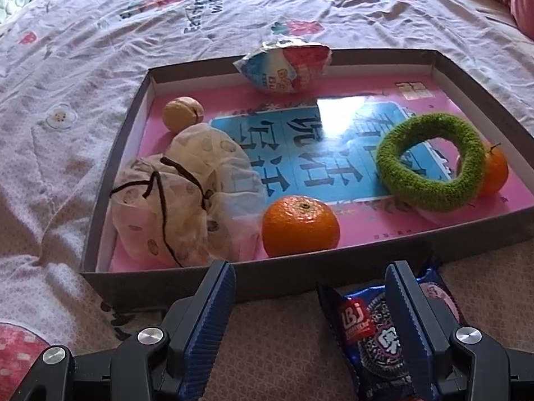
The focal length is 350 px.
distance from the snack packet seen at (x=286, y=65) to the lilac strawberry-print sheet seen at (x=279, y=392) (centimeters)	23.4
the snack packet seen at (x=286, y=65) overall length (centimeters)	7.9
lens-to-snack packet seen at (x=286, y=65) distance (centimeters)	27.3
